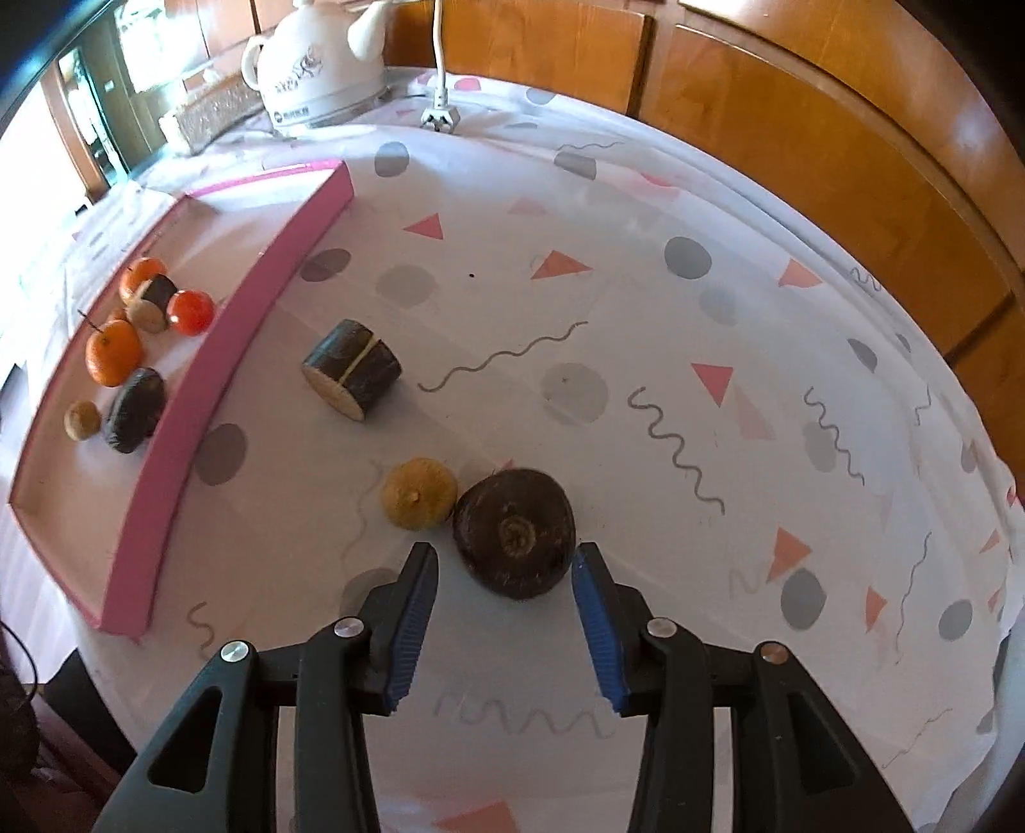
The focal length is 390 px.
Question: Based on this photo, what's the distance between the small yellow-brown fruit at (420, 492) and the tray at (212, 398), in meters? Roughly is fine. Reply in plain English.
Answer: The small yellow-brown fruit at (420, 492) and the tray at (212, 398) sit about 0.12 metres from each other.

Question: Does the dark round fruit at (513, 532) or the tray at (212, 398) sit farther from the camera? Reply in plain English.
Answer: Looking at the dark round fruit at (513, 532) and the tray at (212, 398), the one further back is the tray.

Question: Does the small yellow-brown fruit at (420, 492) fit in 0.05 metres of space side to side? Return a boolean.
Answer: true

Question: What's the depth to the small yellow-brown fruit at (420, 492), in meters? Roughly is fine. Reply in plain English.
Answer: Seen from the camera, the small yellow-brown fruit at (420, 492) lies at a depth of 0.13 metres.

